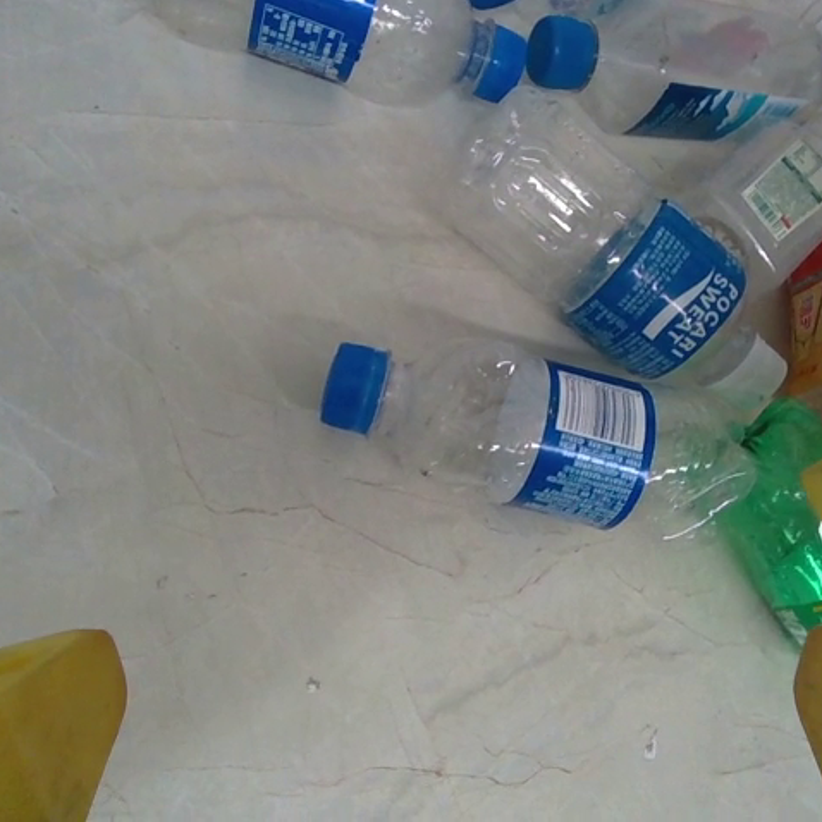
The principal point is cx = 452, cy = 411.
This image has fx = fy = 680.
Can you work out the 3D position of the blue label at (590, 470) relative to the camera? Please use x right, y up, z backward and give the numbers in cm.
(4.6, -2.0, -22.7)
